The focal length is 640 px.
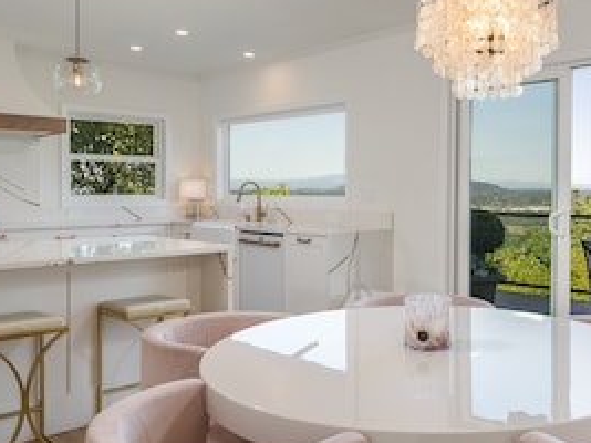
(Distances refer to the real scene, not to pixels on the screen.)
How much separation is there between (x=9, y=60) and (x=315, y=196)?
268 centimetres

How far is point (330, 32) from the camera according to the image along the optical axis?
16.5 feet

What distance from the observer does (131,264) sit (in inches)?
142

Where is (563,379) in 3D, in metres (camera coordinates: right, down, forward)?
(0.66, 0.39, 1.49)

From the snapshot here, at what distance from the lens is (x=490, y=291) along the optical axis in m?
4.40

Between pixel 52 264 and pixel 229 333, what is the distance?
3.46ft

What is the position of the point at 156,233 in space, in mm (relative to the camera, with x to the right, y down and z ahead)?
(-1335, 128, 6706)

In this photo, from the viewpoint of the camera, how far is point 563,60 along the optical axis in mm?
3688

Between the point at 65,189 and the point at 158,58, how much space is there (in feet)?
4.80

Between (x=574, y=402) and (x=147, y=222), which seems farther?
(x=147, y=222)

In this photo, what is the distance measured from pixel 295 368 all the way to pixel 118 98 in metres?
5.38

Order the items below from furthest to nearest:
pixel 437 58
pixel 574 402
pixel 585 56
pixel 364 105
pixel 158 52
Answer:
1. pixel 158 52
2. pixel 364 105
3. pixel 585 56
4. pixel 437 58
5. pixel 574 402

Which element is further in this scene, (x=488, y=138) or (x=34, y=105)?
(x=34, y=105)

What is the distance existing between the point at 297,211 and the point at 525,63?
13.0 ft

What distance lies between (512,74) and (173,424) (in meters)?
1.50

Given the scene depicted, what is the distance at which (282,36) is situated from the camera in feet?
17.2

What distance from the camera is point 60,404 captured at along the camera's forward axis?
3.38m

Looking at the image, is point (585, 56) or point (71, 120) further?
point (71, 120)

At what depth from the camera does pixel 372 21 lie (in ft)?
15.2

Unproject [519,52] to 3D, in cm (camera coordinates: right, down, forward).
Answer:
(74, -56, 203)

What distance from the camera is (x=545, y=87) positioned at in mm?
3883

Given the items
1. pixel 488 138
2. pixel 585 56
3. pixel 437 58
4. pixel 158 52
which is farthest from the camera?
pixel 158 52

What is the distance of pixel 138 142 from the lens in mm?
6806
